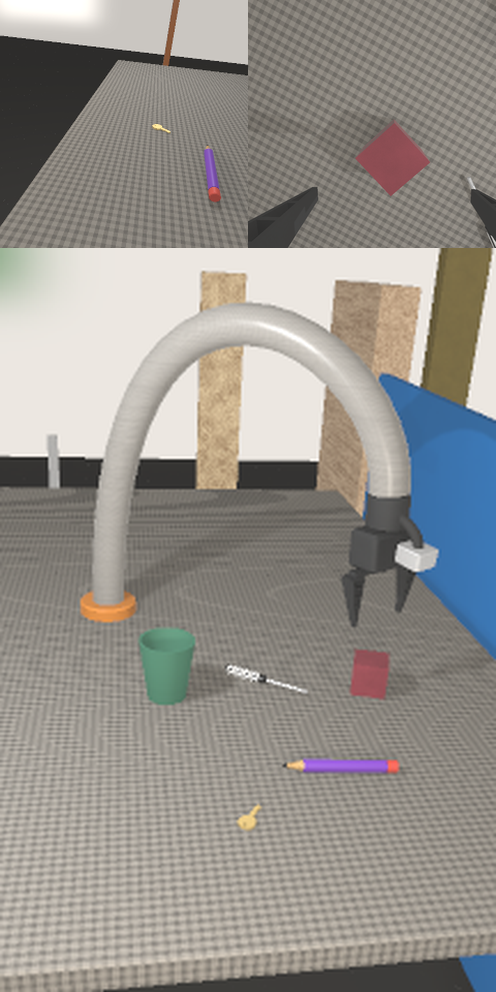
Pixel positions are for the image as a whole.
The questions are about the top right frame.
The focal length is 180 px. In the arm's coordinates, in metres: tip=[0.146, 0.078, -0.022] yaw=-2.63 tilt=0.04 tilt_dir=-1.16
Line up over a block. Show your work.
Block: pixel (392, 157)
Going straight down, the gripper lands at: (393, 161)
Error right in the picture ~ 0.000 m
Error up in the picture ~ 0.004 m
Picture right, in the arm's axes = (cos(yaw), sin(yaw)) = (cos(-2.63), sin(-2.63)) = (-0.872, -0.490)
Picture up, in the arm's axes = (-sin(yaw), cos(yaw)) = (0.490, -0.872)
Move = error right * picture right + error up * picture up = 0.000 * (-0.872, -0.490) + 0.004 * (0.490, -0.872) = (0.002, -0.003) m
Target = tip + move = (0.146, 0.078) + (0.002, -0.003) = (0.148, 0.075) m
Distance to move = sqrt(0.002**2 + (-0.003)**2) = 0.004 m
Lined up before the move (within 0.02 m)? 0.004 < 0.02, so yes
